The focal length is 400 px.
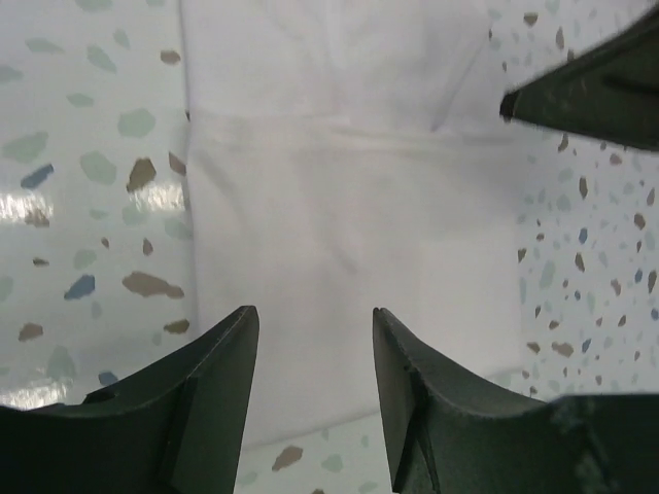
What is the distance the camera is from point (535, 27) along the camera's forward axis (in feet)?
1.157

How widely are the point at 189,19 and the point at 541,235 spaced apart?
314 millimetres

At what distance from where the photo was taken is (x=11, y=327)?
18.9 cm

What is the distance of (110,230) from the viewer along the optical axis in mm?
207

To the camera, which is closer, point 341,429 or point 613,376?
point 341,429

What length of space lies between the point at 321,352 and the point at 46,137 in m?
0.191

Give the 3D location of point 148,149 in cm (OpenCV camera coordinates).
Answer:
(-10.1, -5.4, 21.5)

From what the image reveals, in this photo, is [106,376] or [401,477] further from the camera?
[106,376]

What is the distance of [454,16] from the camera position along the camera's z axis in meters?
0.311

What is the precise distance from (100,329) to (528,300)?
0.318m

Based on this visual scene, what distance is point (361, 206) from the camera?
0.272 m

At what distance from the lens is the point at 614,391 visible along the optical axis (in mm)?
394

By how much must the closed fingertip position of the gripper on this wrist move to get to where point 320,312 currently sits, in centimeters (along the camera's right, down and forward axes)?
(-0.2, 1.5, 11.0)

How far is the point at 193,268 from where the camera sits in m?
0.225

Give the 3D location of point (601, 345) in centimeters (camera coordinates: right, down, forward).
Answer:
(25.9, 9.3, 38.7)

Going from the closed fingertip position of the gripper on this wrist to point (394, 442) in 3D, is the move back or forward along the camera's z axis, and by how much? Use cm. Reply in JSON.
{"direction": "back", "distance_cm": 4.9}

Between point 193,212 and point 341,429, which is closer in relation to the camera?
point 193,212

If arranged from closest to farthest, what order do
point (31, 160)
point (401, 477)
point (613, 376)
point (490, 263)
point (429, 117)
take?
point (401, 477)
point (31, 160)
point (429, 117)
point (490, 263)
point (613, 376)

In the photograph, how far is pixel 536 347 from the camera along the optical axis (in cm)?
34.6

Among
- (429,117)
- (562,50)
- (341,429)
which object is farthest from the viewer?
(562,50)

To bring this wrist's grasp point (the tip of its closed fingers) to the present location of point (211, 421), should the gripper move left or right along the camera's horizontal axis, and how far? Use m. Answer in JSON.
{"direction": "left", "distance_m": 0.020}

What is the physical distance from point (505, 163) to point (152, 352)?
0.296 meters

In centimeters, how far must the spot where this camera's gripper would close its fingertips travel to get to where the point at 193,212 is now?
11.5

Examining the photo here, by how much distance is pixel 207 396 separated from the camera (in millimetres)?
87

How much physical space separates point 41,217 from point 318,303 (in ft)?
0.510

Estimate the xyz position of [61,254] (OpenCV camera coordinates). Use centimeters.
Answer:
(-13.7, 0.2, 19.7)

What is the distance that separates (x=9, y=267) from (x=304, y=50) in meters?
0.202
